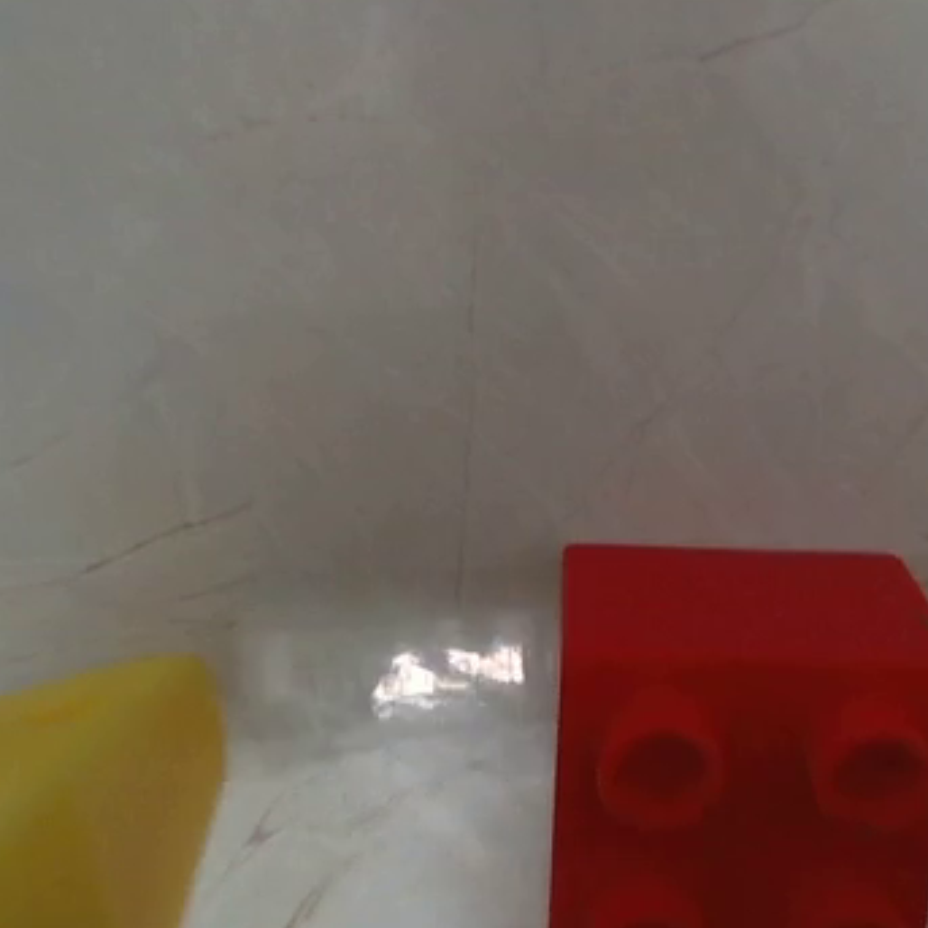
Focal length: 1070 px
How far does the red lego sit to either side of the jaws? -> 9 millimetres to the right
